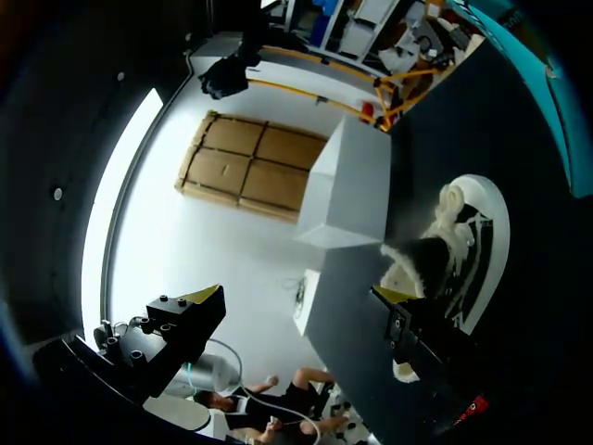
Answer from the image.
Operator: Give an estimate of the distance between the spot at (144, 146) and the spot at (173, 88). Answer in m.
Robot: About 0.803 m apart.
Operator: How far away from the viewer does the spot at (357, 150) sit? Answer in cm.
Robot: It's about 42.1 cm away.
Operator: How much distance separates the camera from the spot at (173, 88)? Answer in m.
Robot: Its depth is about 1.544 m.
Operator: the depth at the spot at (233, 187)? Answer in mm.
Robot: The spot at (233, 187) sits about 1457 mm away.
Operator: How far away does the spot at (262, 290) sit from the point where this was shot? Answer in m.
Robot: I'd say 1.493 m.
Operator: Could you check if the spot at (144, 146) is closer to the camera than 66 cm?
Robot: no
